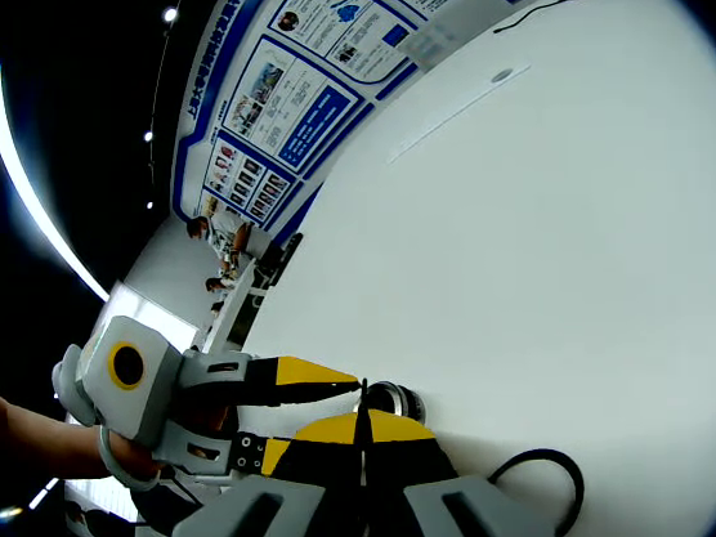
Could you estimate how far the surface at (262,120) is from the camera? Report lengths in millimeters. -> approximately 2265 mm
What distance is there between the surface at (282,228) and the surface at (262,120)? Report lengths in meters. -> approximately 1.636 m
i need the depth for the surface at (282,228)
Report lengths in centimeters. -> approximately 362.8 cm
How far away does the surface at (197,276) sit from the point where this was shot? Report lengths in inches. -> approximately 156.5 in
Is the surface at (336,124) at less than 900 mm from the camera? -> no
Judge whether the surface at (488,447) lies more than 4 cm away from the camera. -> yes
